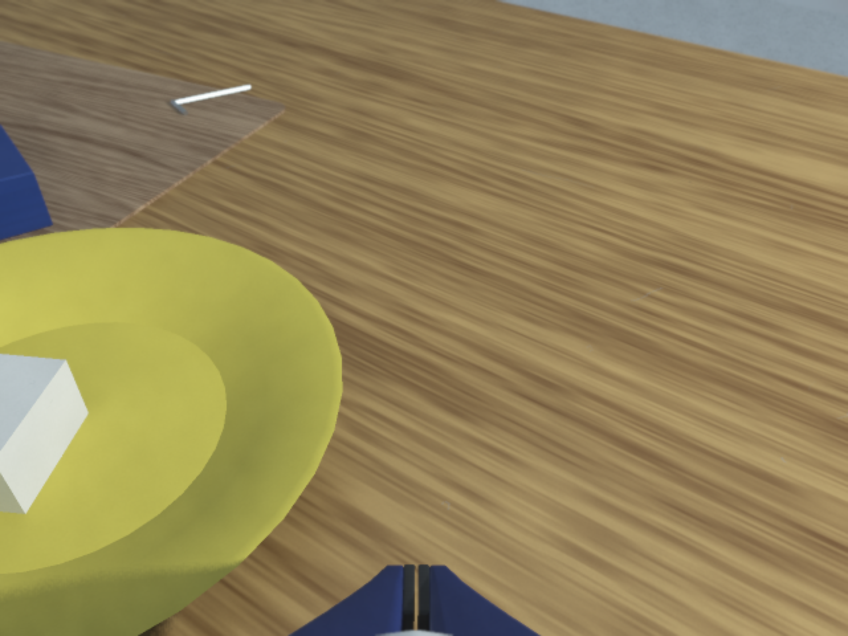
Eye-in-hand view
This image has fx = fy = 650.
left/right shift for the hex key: left by 13 cm
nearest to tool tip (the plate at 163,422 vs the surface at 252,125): the plate
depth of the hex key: 41 cm
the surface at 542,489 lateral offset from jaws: right by 4 cm
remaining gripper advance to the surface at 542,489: 7 cm
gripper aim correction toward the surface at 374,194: left by 2 cm, up by 8 cm
